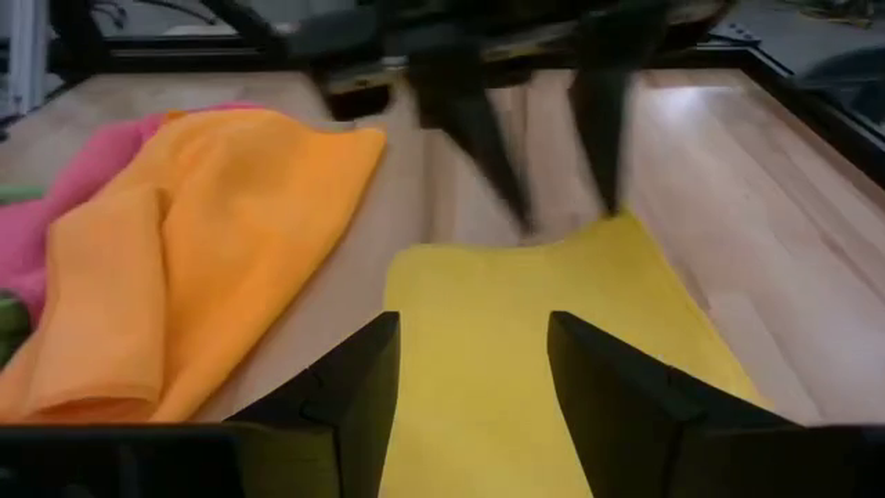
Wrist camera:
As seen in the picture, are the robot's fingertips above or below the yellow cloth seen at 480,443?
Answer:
Above
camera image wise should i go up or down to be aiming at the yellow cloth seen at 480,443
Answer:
Down
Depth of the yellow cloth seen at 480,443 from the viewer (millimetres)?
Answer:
Around 183 mm
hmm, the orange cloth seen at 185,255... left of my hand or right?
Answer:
Left
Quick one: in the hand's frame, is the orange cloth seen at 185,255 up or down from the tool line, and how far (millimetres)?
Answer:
Down 29 mm
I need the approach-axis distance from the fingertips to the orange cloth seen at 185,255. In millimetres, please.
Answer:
Around 122 mm
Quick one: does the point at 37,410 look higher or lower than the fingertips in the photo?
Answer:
Lower
